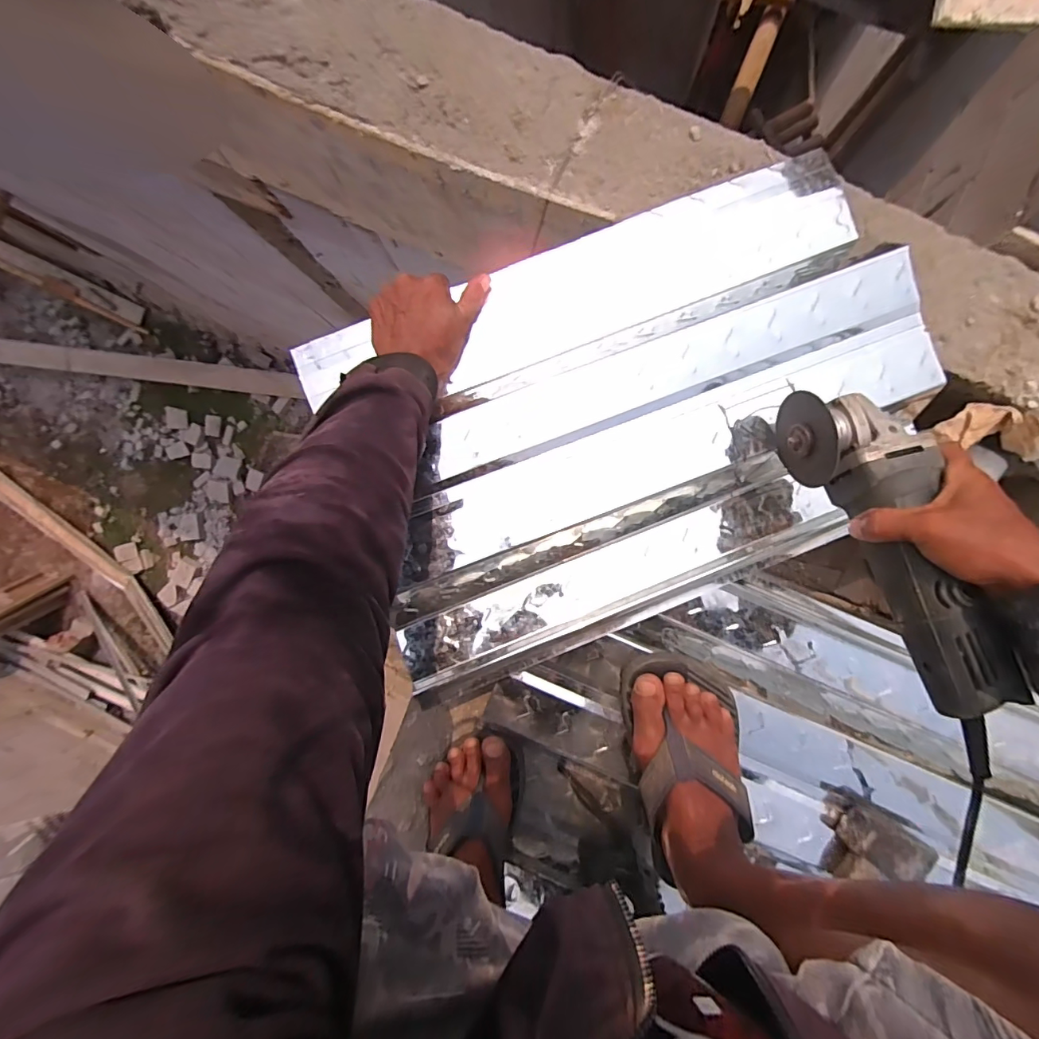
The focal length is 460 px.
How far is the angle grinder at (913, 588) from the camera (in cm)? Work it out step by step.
Edges: (805, 391), (1005, 706)
Actual size: about 30.3 cm
Size in pixels = sqrt((1005 - 805)^2 + (706 - 391)^2) = 373 px
Depth = focal length * actual size / size in pixels = 460 * 30.3 / 373 = 37.4 cm
